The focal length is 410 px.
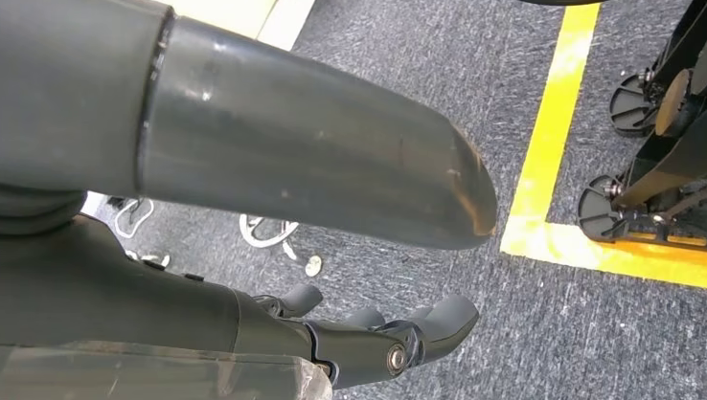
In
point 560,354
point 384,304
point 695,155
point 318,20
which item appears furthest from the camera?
point 318,20

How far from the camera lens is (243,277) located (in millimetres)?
943

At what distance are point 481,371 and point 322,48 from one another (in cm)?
90.2

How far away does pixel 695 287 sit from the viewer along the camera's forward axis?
1.445 ft

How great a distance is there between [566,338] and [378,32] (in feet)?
2.577

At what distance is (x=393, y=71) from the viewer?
90.3 cm

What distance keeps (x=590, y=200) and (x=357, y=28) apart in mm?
747

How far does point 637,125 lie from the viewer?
1.723 feet

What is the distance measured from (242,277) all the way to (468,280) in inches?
21.52

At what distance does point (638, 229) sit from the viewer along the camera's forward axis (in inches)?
18.59

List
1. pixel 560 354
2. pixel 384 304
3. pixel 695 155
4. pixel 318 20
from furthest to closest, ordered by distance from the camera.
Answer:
pixel 318 20
pixel 384 304
pixel 560 354
pixel 695 155

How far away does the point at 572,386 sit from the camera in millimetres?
477

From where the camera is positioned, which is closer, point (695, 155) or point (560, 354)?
point (695, 155)

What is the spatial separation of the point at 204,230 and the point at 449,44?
779 mm

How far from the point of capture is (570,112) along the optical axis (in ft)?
2.006

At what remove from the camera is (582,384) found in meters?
0.471

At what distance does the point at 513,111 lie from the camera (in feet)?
2.215

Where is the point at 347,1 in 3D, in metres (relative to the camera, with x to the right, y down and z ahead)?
(-0.017, -0.548, 1.145)

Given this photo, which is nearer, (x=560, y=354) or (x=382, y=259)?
(x=560, y=354)

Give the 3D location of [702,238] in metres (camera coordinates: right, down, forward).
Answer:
(0.385, 0.043, 0.439)

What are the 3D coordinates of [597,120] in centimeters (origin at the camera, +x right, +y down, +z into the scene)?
(34.9, -11.5, 58.1)

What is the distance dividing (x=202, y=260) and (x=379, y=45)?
701 millimetres
